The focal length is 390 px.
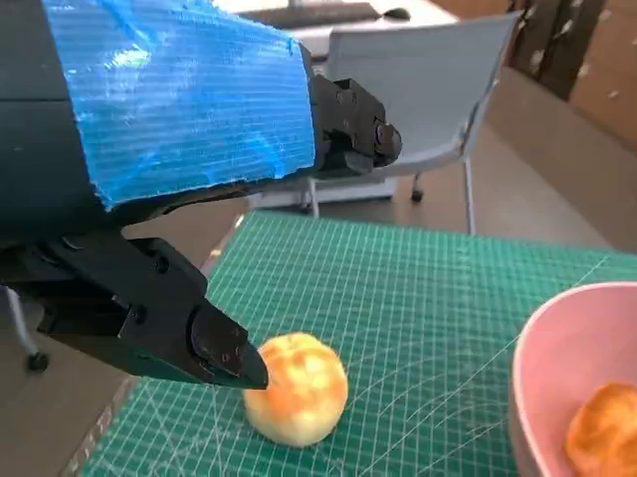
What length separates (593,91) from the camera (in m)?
2.136

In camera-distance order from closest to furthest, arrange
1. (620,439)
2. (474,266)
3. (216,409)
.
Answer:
(620,439) < (216,409) < (474,266)

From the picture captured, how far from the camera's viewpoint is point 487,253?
16.51 inches

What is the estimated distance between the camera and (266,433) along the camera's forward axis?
0.267 meters

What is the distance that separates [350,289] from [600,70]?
2451 millimetres

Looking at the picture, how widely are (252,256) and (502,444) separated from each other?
286mm

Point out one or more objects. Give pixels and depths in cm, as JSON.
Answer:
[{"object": "bun", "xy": [297, 389], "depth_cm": 26.0}]

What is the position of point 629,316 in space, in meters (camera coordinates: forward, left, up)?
(0.253, -0.205, -0.049)

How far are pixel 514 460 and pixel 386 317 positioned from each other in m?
0.144

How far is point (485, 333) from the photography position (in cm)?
34.2

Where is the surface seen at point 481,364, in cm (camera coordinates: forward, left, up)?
(31.9, -13.5, -10.1)

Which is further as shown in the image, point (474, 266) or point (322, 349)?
point (474, 266)

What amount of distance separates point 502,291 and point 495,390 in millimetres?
110

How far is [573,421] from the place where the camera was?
23.7 cm

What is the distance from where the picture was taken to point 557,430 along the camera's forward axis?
0.247m

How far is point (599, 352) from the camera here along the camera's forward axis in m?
0.262

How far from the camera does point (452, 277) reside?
0.396 m

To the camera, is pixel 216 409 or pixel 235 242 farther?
pixel 235 242
